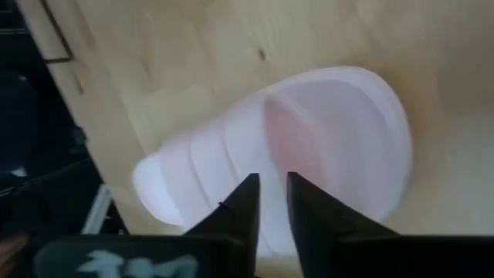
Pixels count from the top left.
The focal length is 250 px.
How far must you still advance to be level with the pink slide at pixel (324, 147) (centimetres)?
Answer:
Approx. 3.2 centimetres.
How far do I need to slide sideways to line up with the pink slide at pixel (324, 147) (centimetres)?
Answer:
3.2 centimetres right, roughly.
